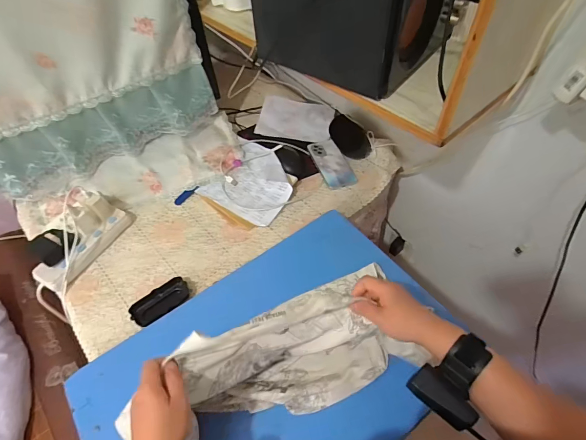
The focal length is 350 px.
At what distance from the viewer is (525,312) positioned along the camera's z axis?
0.859m

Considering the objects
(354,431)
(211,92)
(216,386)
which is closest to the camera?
(216,386)

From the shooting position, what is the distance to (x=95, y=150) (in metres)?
0.852

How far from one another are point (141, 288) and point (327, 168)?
508 millimetres

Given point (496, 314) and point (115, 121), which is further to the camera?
point (496, 314)

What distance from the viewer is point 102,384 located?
22.97 inches

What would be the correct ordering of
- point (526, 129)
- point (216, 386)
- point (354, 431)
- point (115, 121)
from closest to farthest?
point (216, 386) → point (354, 431) → point (526, 129) → point (115, 121)

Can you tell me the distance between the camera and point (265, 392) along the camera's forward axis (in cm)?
54.4

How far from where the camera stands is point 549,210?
27.18 inches

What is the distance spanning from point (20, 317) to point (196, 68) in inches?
35.17

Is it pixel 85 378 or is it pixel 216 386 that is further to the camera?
pixel 85 378

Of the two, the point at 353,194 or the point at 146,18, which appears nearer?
the point at 146,18

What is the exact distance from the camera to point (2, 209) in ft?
3.822

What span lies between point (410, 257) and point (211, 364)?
87.0 centimetres

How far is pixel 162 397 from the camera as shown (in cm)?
38.4

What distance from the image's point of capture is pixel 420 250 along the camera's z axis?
3.639 feet

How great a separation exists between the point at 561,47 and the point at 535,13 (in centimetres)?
14.0

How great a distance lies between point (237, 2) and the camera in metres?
0.772

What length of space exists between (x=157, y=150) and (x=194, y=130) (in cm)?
11.1

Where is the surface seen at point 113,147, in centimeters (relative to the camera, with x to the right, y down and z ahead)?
(-45.0, -18.1, 88.4)

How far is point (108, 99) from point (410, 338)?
0.775 metres

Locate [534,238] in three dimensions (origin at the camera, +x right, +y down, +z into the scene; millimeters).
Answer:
(509, 40, 743)

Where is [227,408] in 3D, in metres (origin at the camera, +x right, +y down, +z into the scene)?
(-0.102, 0.295, 0.549)
